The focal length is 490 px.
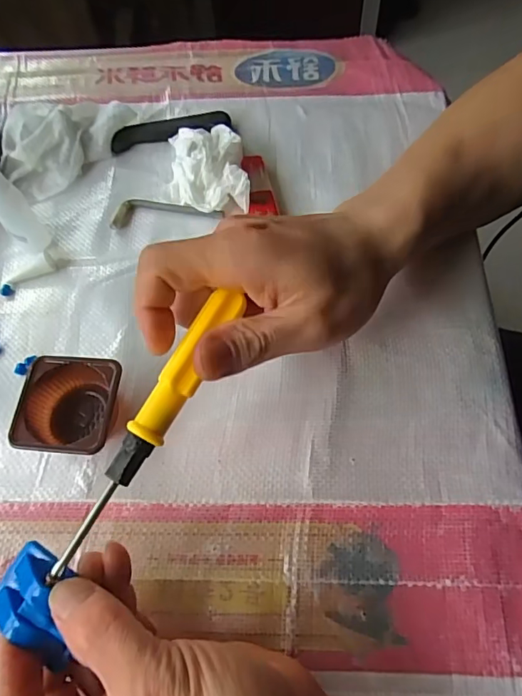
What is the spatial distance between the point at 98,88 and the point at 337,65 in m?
0.207

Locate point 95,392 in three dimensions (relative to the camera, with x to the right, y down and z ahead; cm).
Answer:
(-10.0, 2.7, 29.4)

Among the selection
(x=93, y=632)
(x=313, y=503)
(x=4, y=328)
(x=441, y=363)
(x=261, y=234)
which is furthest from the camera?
(x=4, y=328)

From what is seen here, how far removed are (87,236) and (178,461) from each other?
0.181 meters

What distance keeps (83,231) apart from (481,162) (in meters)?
0.268

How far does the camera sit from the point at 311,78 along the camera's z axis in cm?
41.7

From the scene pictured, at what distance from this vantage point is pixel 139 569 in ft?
0.814

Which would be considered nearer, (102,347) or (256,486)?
(256,486)

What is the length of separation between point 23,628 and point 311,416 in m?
0.167

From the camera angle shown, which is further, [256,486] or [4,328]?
[4,328]

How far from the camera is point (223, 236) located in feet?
0.697

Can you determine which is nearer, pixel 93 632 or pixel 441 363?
pixel 93 632

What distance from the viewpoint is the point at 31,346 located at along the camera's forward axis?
0.313 meters

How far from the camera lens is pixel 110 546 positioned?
0.709ft

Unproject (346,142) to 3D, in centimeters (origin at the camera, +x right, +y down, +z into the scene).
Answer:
(6.6, -15.9, 37.6)

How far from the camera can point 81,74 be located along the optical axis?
43.0cm

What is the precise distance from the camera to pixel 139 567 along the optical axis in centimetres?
24.9

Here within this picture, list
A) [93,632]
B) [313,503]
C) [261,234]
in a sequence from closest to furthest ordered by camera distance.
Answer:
1. [93,632]
2. [261,234]
3. [313,503]

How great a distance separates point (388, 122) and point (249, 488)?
1.000 ft

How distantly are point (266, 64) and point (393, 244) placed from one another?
0.274m

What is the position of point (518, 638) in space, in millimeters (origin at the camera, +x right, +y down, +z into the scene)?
(120, 135, 226)

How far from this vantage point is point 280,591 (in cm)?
23.9

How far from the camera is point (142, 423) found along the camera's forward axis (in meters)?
0.211
